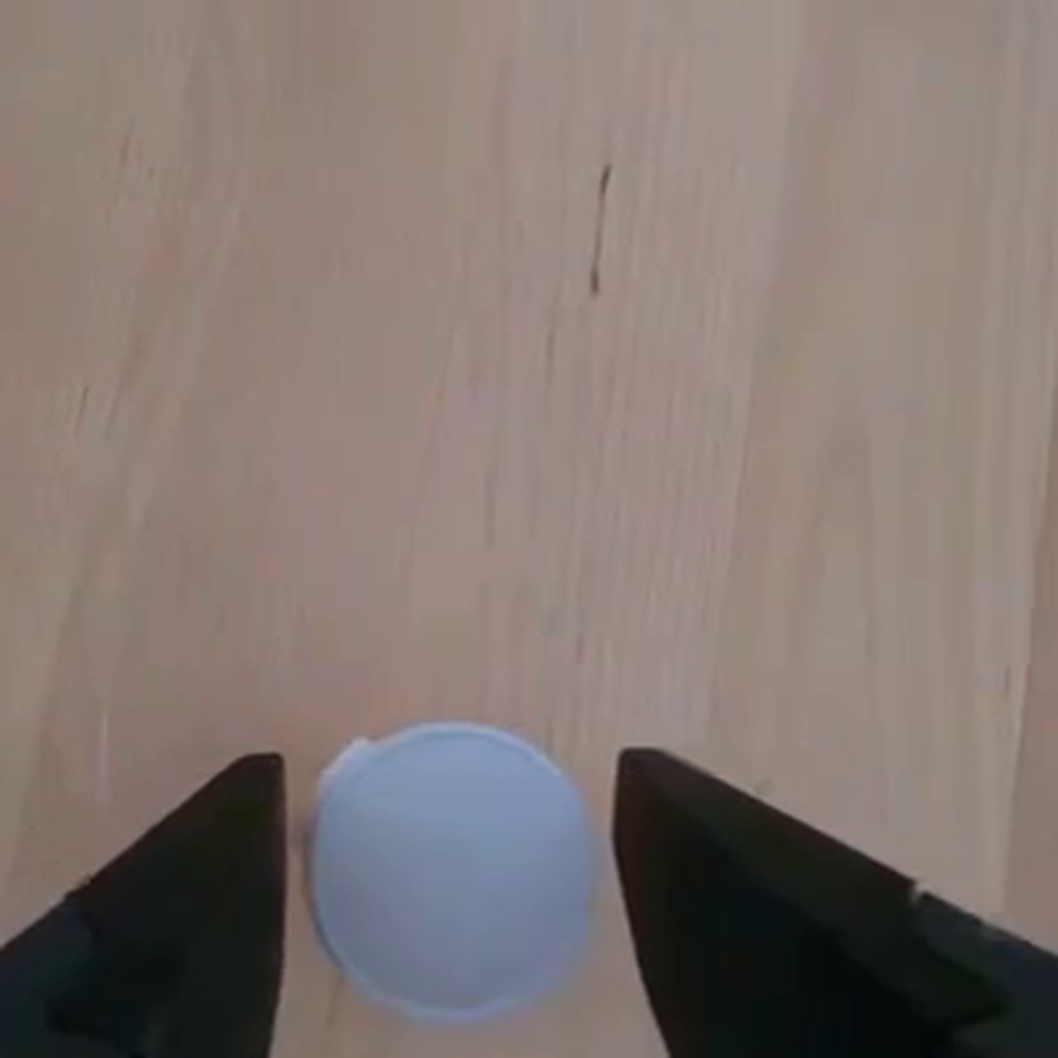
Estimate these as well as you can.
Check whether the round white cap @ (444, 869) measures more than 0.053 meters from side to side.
no
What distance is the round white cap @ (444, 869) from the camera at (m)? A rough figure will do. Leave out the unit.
0.10
